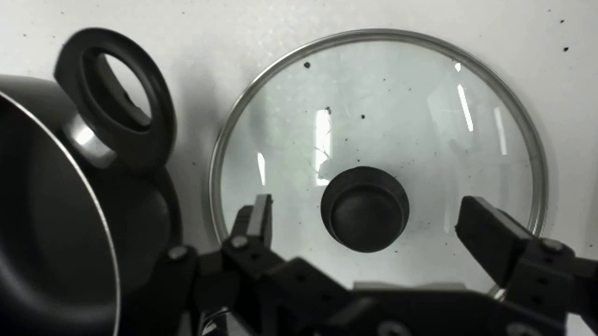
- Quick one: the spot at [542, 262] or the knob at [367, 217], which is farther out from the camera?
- the knob at [367, 217]
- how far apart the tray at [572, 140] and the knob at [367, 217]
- roughly 0.157 m
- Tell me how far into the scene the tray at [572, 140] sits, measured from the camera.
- roughly 0.242 m
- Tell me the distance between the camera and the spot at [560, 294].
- roughly 0.087 m
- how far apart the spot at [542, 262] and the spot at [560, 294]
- roughly 0.018 m
